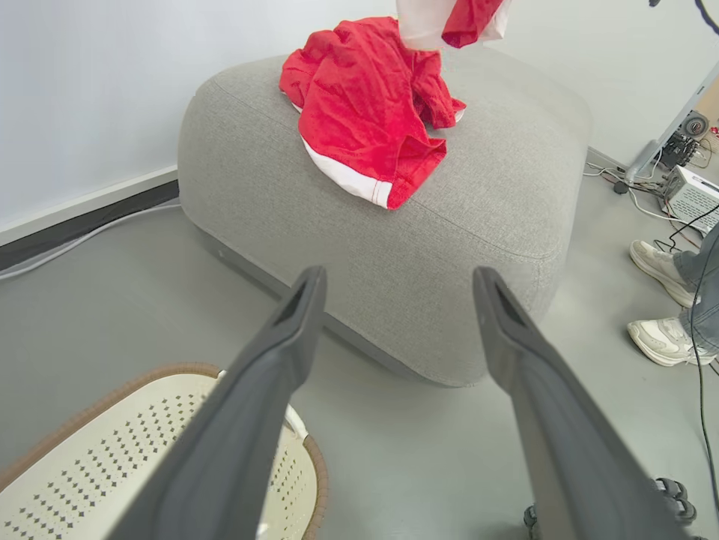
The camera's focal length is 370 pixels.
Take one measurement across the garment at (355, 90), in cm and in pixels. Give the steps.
Physical size ≈ 21.2 cm
Edge pixels: (303, 47), (439, 162)
Size in the image = √((439 − 303)² + (162 − 47)²) = 178 px
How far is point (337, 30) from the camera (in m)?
0.408
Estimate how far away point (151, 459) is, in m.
0.367
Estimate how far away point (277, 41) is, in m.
0.676
